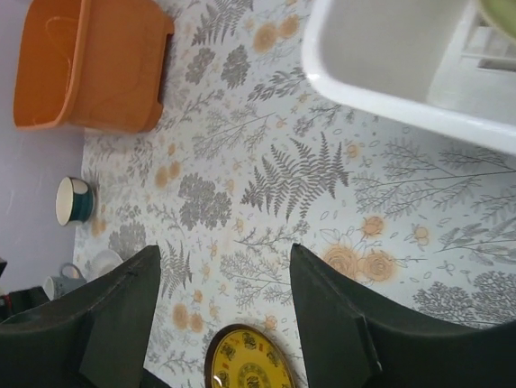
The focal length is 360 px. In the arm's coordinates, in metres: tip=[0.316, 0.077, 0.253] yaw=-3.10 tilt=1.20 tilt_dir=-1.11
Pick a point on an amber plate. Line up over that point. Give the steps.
Amber plate: at (247, 371)
Where the gripper would land: (422, 255)
Gap right in the image ≈ -0.213 m
Gap up in the image ≈ -0.143 m
Image right, in the arm's axes = (cos(yaw), sin(yaw)) = (cos(-3.10), sin(-3.10)) = (-0.999, -0.042)
Image up, in the arm's axes = (-sin(yaw), cos(yaw)) = (0.042, -0.999)
Move = gap right · image right + gap up · image up = -0.213 · (-0.999, -0.042) + (-0.143) · (0.042, -0.999) = (0.207, 0.152) m
Goal = tip + move = (0.316, 0.077) + (0.207, 0.152) = (0.523, 0.229) m
Distance to move = √(0.207² + 0.152²) = 0.257 m
Already lined up (within 0.02 m)? 0.257 ≥ 0.02, so no
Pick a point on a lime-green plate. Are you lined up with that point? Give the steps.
Lime-green plate: at (494, 4)
Where the gripper would land: (422, 255)
Gap right in the image ≈ 0.080 m
Gap up in the image ≈ 0.160 m
Image right, in the arm's axes = (cos(yaw), sin(yaw)) = (cos(-3.10), sin(-3.10)) = (-0.999, -0.042)
Image up, in the arm's axes = (-sin(yaw), cos(yaw)) = (0.042, -0.999)
Move = gap right · image right + gap up · image up = 0.080 · (-0.999, -0.042) + 0.160 · (0.042, -0.999) = (-0.073, -0.163) m
Goal = tip + move = (0.316, 0.077) + (-0.073, -0.163) = (0.243, -0.086) m
Distance to move = √((-0.073)² + (-0.163)²) = 0.179 m
Lined up (within 0.02 m)? 0.179 ≥ 0.02, so no
